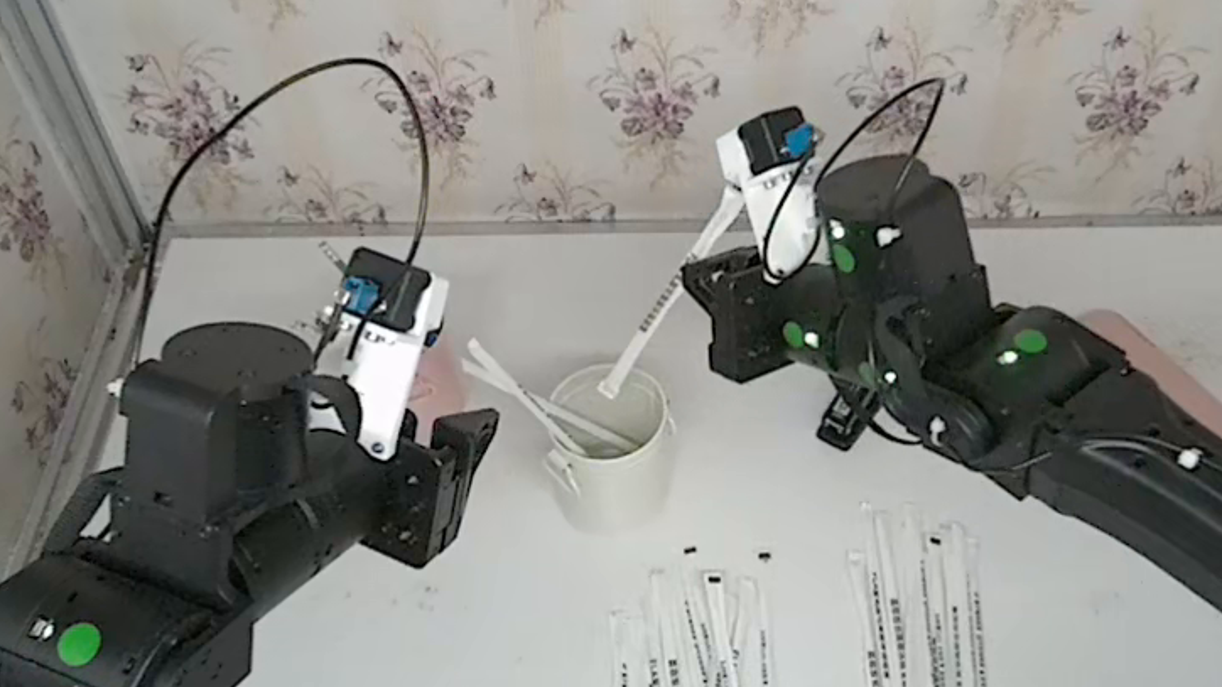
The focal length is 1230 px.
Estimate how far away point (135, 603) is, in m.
0.448
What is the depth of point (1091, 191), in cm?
125.7
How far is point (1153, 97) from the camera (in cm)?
117.7
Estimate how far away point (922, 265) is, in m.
0.585
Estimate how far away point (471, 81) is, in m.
1.150
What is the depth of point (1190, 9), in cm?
110.2
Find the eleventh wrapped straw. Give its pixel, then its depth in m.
(765, 615), 0.957 m
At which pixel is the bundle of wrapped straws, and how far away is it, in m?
(583, 432), 0.970 m
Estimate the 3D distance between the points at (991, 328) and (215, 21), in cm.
78.5
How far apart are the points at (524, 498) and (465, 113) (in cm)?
38.7
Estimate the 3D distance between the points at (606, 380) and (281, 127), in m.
0.478
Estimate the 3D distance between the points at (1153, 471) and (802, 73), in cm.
69.8
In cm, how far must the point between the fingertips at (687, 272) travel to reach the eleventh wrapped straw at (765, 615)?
31.3
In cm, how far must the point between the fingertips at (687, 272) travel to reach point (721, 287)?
10.9
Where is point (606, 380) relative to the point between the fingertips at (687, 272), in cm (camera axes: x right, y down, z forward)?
-5.8, 7.2, 10.5
